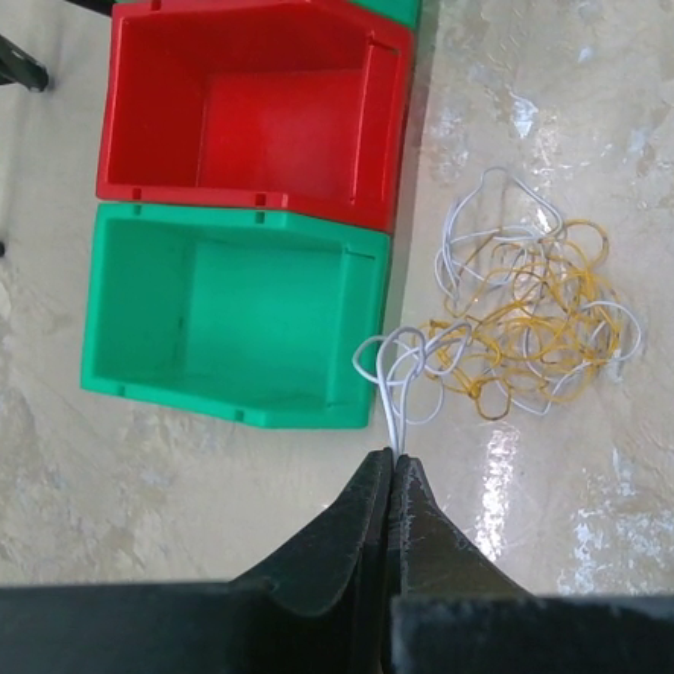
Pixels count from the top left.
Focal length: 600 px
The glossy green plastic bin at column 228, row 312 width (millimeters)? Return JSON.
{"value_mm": 118}

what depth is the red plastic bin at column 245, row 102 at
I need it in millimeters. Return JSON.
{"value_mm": 416}

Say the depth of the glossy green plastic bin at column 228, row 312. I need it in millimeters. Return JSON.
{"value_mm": 429}

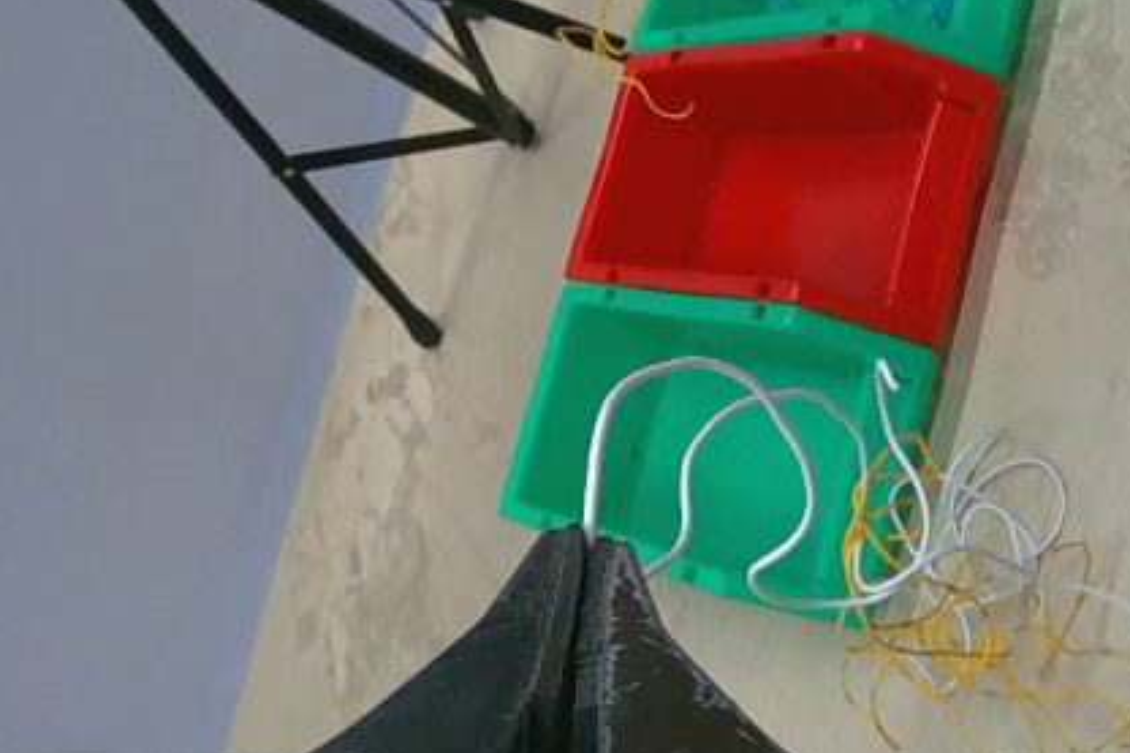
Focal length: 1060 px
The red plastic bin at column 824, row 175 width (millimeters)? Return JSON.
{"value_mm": 116}

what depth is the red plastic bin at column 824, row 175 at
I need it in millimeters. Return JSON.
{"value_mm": 532}

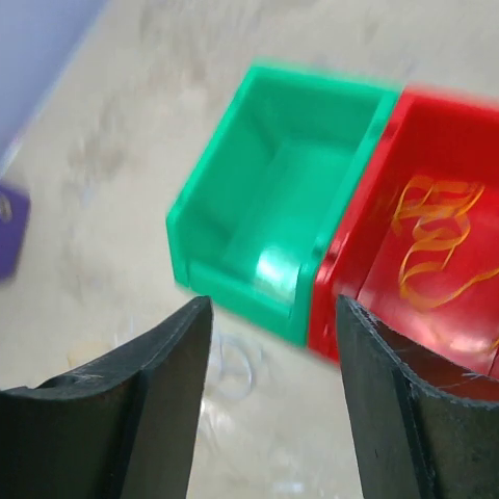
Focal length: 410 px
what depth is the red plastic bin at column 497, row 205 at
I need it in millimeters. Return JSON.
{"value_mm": 293}

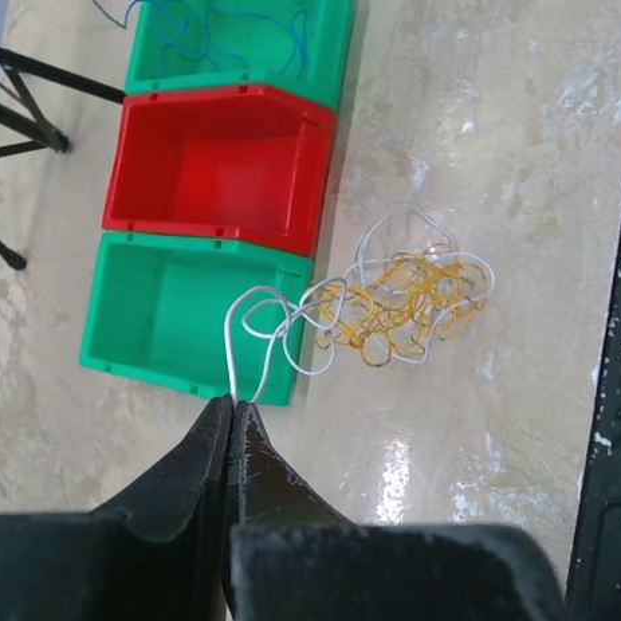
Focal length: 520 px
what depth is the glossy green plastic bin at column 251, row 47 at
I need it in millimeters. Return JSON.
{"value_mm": 488}

